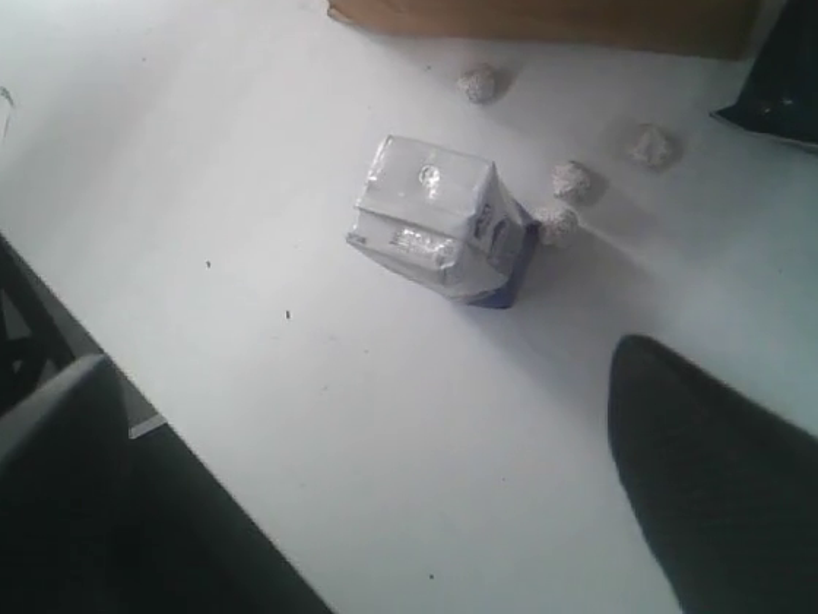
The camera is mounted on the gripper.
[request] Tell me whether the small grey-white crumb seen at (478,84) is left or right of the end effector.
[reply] Right, judging by the image.
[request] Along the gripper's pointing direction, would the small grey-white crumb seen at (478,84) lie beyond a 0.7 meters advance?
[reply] No.
